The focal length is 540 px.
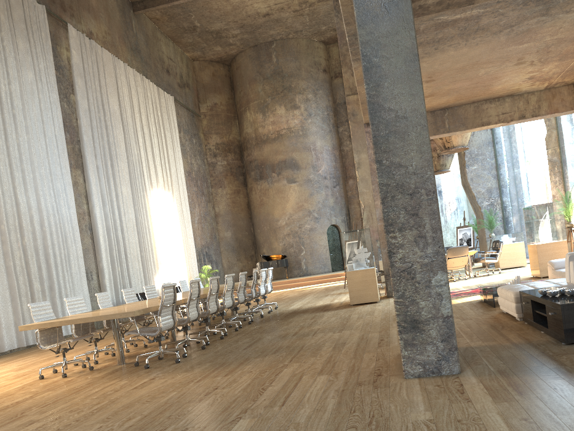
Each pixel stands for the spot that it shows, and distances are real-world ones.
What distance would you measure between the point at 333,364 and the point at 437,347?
1.32m

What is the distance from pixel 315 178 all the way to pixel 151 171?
904 centimetres

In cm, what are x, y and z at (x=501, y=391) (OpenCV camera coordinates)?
(146, 119, 358)

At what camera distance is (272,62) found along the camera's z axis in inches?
1049

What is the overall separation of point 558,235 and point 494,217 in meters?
42.3

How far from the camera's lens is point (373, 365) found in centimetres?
497

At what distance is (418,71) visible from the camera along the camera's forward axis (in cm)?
443

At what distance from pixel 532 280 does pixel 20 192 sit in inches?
426

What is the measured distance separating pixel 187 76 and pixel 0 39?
13823 mm

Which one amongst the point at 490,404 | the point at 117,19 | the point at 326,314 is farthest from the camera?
the point at 117,19

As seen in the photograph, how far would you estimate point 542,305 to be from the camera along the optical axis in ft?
18.8

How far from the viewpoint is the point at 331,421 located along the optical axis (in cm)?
341

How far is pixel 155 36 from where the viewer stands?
23141mm

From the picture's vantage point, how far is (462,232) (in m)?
20.8

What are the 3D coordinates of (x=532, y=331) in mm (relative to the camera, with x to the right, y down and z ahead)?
(2568, 1210, 5582)

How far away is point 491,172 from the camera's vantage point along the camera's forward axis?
17814 millimetres

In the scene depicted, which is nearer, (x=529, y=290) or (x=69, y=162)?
(x=529, y=290)

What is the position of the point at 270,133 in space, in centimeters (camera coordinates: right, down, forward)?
(-80, -388, 2653)

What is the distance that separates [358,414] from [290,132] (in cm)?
2343

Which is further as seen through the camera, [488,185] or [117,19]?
[117,19]

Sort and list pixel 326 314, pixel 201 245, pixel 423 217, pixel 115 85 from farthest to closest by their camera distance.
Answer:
1. pixel 201 245
2. pixel 115 85
3. pixel 326 314
4. pixel 423 217

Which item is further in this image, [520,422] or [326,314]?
[326,314]

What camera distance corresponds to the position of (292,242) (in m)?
26.0
